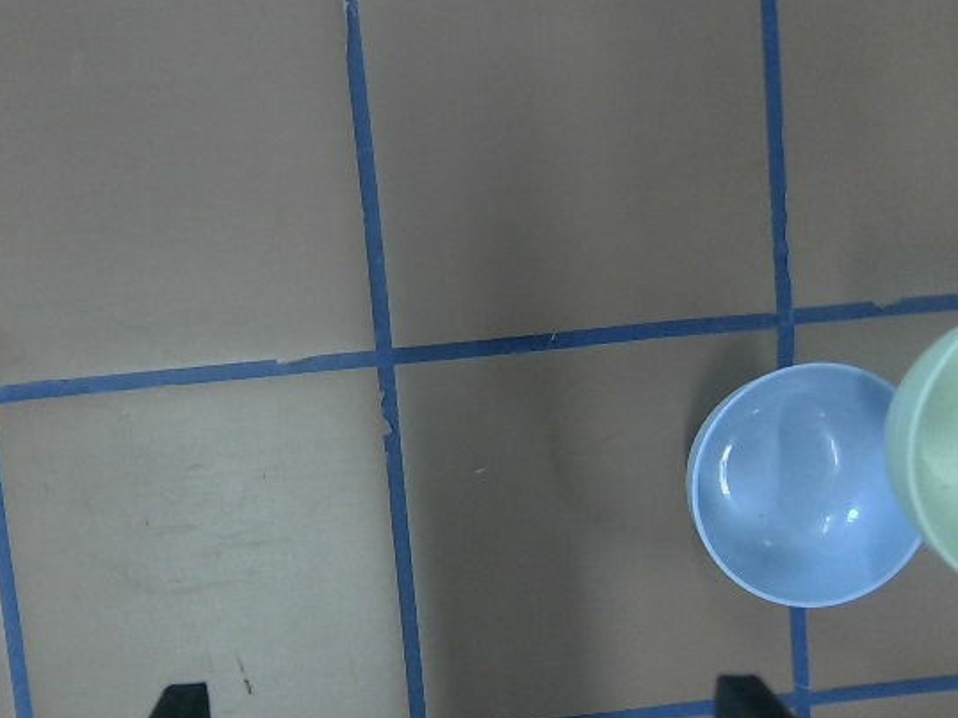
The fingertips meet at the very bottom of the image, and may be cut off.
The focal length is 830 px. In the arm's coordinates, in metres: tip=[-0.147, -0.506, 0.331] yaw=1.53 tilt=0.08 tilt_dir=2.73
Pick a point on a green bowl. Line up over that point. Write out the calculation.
Green bowl: pixel (925, 410)
Going straight down, the gripper lands at: (403, 472)
Offset right in the image ≈ 0.257 m
Offset up in the image ≈ 0.036 m
Image right, in the arm's axes = (cos(yaw), sin(yaw)) = (cos(1.53), sin(1.53)) = (0.041, 0.999)
Image up, in the arm's axes = (-sin(yaw), cos(yaw)) = (-0.999, 0.041)
Move = offset right · image right + offset up · image up = 0.257 · (0.041, 0.999) + 0.036 · (-0.999, 0.041) = (-0.025, 0.258) m
Goal = tip + move = (-0.147, -0.506) + (-0.025, 0.258) = (-0.172, -0.248) m
Length of the move = √((-0.025)² + 0.258²) = 0.259 m
Lined up before moving (within 0.02 m)? 0.259 ≥ 0.02, so no
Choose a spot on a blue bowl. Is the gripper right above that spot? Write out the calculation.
Blue bowl: pixel (798, 514)
Going straight down, the gripper lands at: (403, 472)
Offset right in the image ≈ 0.238 m
Offset up in the image ≈ -0.031 m
Image right, in the arm's axes = (cos(yaw), sin(yaw)) = (cos(1.53), sin(1.53)) = (0.041, 0.999)
Image up, in the arm's axes = (-sin(yaw), cos(yaw)) = (-0.999, 0.041)
Move = offset right · image right + offset up · image up = 0.238 · (0.041, 0.999) + (-0.031) · (-0.999, 0.041) = (0.041, 0.236) m
Goal = tip + move = (-0.147, -0.506) + (0.041, 0.236) = (-0.106, -0.270) m
Length of the move = √(0.041² + 0.236²) = 0.240 m
Lined up (within 0.02 m)? 0.240 ≥ 0.02, so no
